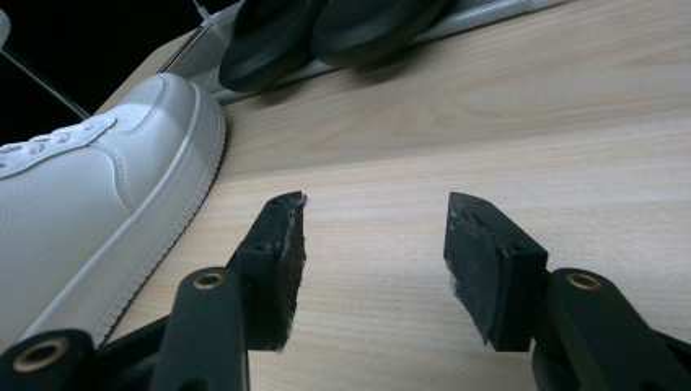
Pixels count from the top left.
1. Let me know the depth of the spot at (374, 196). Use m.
~0.168 metres
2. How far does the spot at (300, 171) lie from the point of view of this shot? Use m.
~0.206 metres
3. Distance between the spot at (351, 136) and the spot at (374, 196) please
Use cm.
~5.1 centimetres
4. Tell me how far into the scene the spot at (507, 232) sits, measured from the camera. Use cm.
~7.6 centimetres
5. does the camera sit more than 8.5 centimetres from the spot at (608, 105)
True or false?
true
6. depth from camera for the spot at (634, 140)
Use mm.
~126 millimetres
